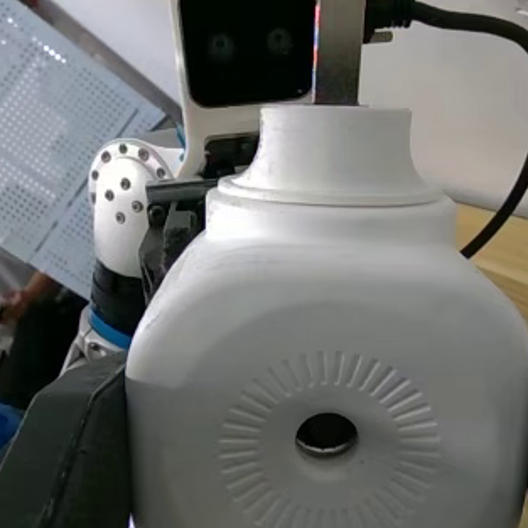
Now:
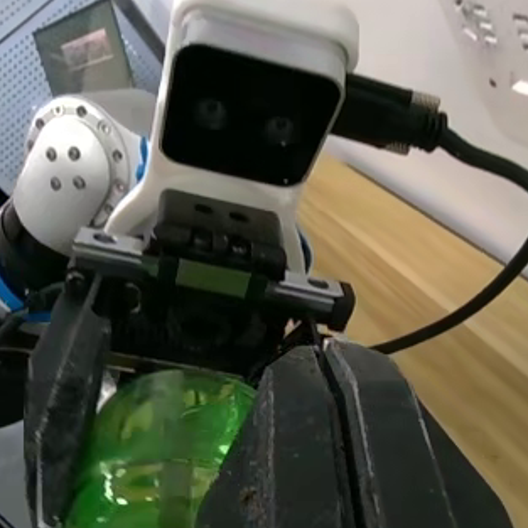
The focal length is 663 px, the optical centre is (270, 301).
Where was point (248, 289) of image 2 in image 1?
moved
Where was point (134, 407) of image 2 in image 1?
moved
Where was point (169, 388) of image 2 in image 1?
moved
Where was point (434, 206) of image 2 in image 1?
out of view
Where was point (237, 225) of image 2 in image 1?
moved
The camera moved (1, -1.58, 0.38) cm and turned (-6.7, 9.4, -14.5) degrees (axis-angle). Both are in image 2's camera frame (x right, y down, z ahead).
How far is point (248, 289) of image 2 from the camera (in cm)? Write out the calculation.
Match in image 1: it moved, so can't triangulate
Depth by eye ≈ 18.1 cm
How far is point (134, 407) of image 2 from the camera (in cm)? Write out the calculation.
Match in image 1: it moved, so can't triangulate
Depth by eye ≈ 13.8 cm
